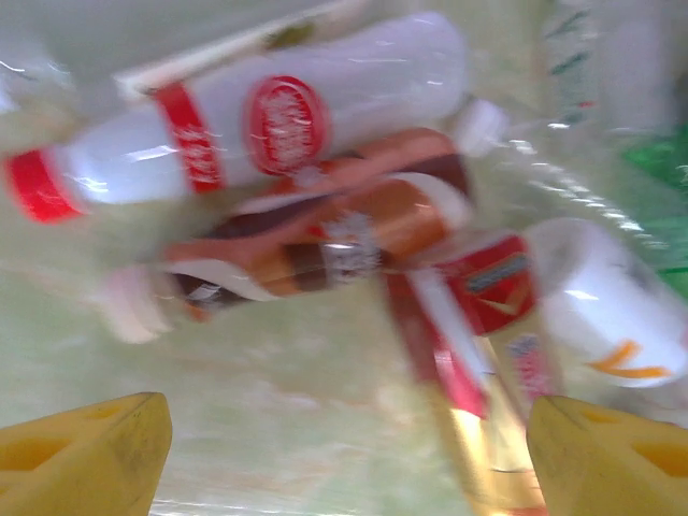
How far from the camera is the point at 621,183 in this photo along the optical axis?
27.0 centimetres

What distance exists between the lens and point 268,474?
21.0 centimetres

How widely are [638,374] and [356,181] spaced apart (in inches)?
7.93

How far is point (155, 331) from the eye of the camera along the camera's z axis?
170 millimetres

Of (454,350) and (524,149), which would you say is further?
(524,149)

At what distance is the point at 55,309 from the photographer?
0.596 ft

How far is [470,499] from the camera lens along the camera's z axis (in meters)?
0.214

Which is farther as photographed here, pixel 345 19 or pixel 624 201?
pixel 624 201

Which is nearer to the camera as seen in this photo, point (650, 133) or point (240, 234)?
point (240, 234)

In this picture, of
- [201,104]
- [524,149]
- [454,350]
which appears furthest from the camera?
[524,149]

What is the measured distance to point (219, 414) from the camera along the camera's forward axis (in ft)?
0.667

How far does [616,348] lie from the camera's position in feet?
0.746

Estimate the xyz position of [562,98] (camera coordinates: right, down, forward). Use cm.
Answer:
(14.4, -10.5, 27.5)

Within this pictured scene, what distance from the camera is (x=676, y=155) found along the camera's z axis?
0.920 feet

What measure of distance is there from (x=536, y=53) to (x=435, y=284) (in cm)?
21.8

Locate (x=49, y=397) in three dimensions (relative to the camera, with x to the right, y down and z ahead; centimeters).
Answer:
(-12.6, 6.0, 17.9)

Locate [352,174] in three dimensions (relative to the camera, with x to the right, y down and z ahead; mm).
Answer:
(3, -35, 180)

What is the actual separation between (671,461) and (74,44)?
0.822ft

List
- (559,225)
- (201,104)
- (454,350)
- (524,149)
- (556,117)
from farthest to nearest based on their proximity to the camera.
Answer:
(556,117), (524,149), (559,225), (454,350), (201,104)

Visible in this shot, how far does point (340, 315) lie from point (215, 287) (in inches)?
3.13

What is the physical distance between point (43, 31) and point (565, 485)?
251mm

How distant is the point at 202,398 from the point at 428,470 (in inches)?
5.34

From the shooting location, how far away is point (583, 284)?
21.0 cm
